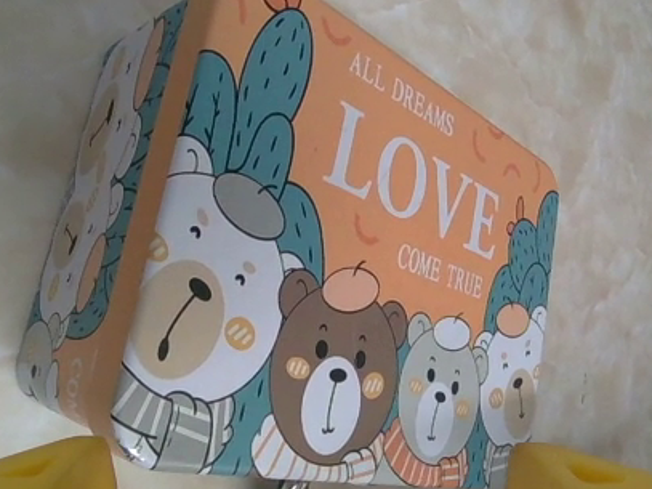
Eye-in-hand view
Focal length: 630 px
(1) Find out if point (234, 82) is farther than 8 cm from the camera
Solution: Yes
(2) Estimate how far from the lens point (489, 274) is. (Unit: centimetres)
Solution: 22.7 cm
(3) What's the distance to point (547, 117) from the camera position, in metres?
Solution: 0.407 m
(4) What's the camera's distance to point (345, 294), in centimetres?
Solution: 17.9 cm
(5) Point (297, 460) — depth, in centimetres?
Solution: 16.5 cm
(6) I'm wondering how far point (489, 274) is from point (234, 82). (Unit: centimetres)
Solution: 12.0 cm
